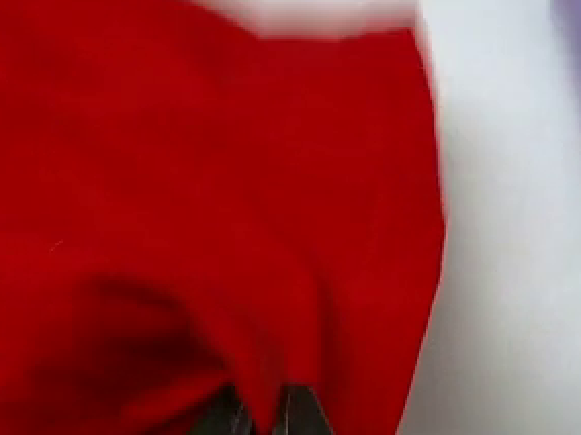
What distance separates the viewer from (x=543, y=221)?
1.414ft

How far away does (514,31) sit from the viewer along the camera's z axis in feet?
1.52

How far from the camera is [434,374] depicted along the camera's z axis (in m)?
0.42

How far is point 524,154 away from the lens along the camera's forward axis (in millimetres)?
444

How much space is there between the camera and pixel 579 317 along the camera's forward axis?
41.3 centimetres

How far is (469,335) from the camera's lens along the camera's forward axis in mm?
425

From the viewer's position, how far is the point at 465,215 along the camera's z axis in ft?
1.45

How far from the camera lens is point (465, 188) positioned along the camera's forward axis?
17.61 inches

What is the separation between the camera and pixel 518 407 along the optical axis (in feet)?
1.34
